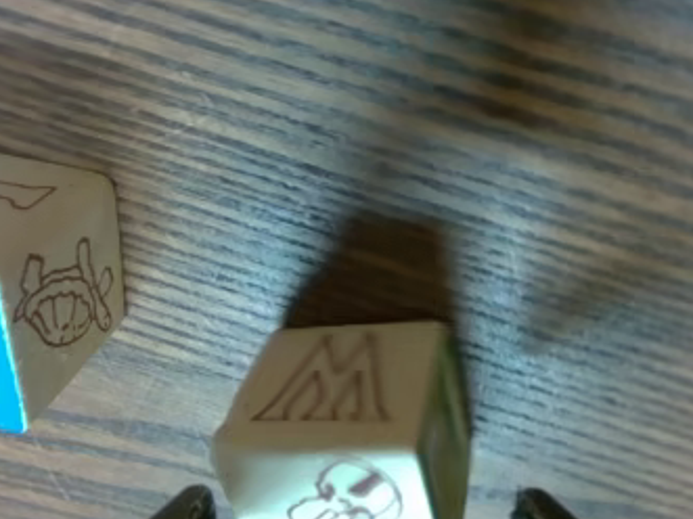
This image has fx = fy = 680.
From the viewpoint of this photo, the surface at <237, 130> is 10.2 cm away.
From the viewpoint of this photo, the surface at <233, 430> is 9.5 cm away.
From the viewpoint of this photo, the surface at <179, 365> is 12.9 cm away.
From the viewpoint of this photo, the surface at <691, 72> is 8.4 cm away.
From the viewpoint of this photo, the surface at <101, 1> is 9.7 cm away.
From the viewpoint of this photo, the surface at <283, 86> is 9.7 cm away.
